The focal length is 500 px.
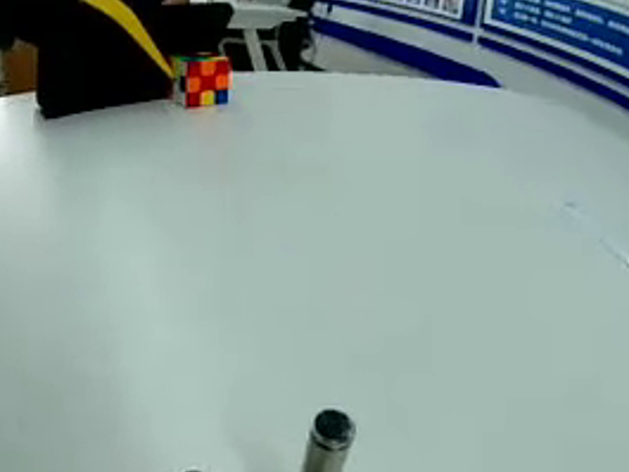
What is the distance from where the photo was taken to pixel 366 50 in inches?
145.99

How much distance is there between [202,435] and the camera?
0.177 m

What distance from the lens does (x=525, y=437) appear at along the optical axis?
0.197m

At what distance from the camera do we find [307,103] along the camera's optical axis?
0.609 meters

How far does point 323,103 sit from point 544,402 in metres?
0.483

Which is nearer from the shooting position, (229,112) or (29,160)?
(29,160)

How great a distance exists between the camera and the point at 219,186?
37.0 cm

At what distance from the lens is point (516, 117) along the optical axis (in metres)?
0.759

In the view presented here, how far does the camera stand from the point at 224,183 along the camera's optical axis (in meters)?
0.374

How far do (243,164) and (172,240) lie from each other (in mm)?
134

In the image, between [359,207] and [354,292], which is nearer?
[354,292]

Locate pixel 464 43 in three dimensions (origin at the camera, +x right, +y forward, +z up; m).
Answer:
(0.926, 2.792, 1.170)

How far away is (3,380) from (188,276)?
11.5cm

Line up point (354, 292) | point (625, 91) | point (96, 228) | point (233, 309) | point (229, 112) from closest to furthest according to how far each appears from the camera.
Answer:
point (233, 309), point (354, 292), point (96, 228), point (229, 112), point (625, 91)

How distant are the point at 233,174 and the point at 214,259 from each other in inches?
4.98

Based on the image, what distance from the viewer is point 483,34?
2639 mm

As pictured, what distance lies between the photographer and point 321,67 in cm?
430.0

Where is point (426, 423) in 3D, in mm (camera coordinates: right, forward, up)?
(49, 198, -77)

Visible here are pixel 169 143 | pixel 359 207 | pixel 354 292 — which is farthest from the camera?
pixel 169 143

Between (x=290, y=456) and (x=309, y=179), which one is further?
(x=309, y=179)

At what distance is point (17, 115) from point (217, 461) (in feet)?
1.720

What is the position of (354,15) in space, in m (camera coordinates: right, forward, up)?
(0.375, 3.747, 1.768)

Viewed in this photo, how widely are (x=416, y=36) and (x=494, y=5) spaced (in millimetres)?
737
